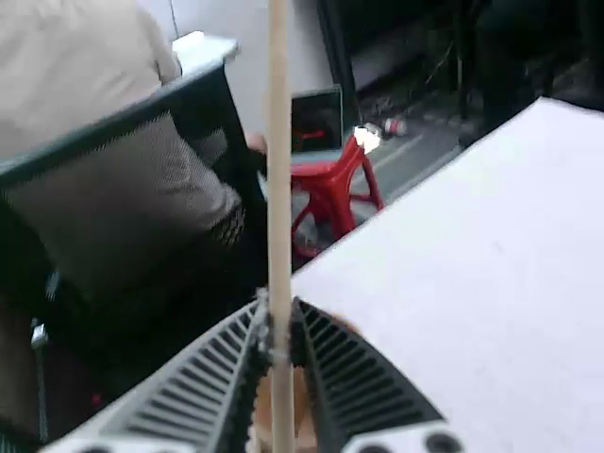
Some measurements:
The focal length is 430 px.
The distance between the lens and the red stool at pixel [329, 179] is 135.7 centimetres.
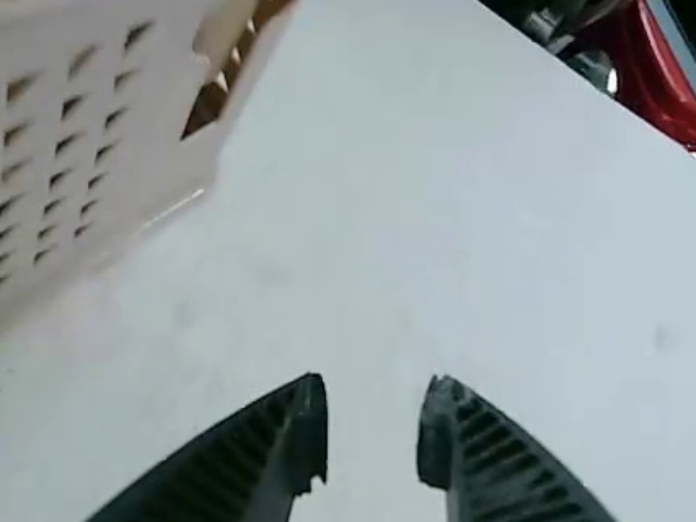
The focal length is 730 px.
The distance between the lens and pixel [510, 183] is 47.7 centimetres.
